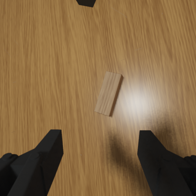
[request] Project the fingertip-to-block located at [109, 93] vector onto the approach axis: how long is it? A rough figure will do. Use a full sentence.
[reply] Along where the gripper points, the separation between its tips and the block located at [109, 93] is 15 cm.
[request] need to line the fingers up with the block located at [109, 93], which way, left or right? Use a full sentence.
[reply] Aligning the TCP with the block located at [109, 93] requires a shift to the right.
